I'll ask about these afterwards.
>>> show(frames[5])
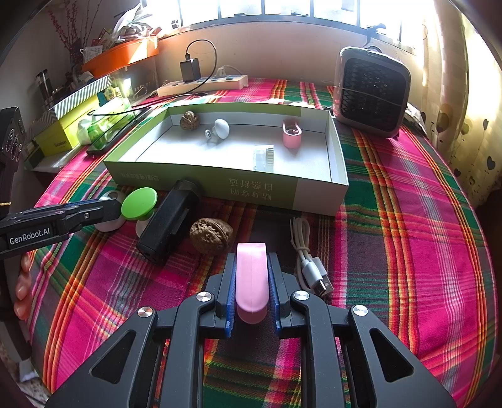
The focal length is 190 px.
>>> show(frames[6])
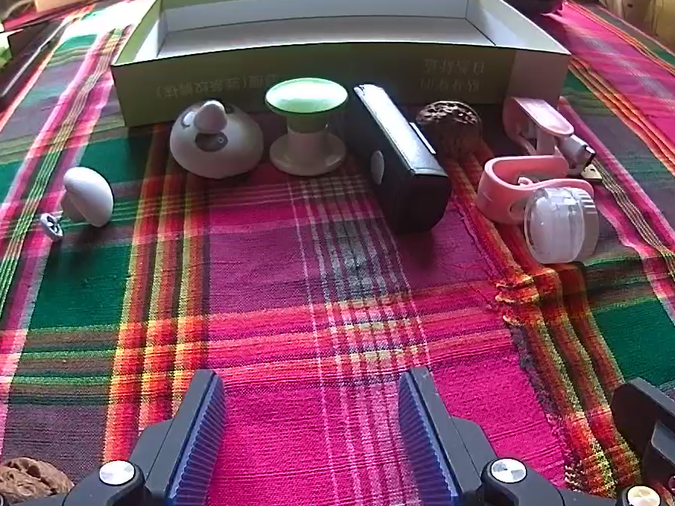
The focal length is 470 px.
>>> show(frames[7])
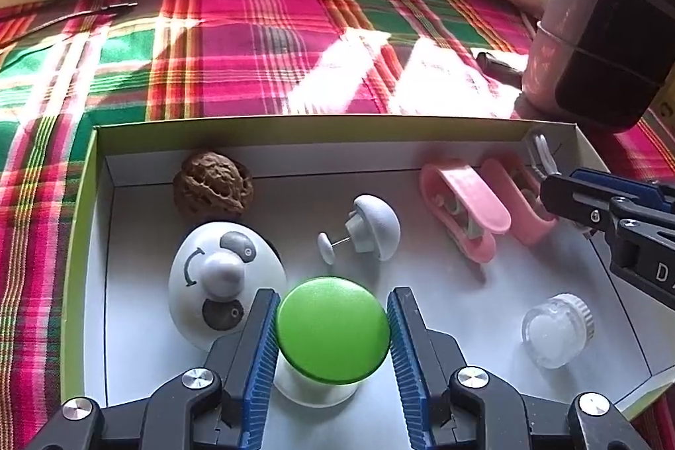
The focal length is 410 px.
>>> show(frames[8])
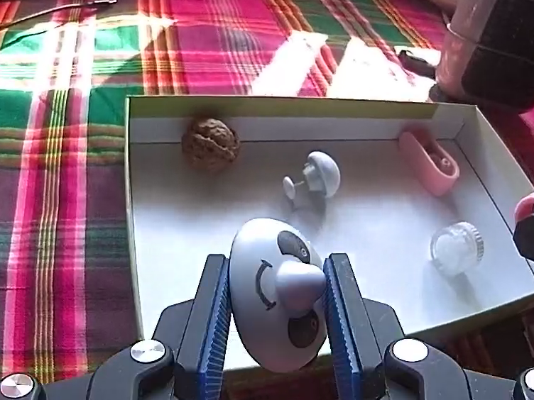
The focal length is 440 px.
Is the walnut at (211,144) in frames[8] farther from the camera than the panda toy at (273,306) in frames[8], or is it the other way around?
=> The walnut, I'd say.
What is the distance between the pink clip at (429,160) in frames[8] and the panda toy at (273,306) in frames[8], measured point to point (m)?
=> 0.189 m or so.
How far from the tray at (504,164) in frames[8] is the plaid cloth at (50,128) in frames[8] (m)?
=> Close to 0.292 m.
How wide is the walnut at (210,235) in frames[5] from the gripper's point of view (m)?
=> Best guess: 0.028 m.
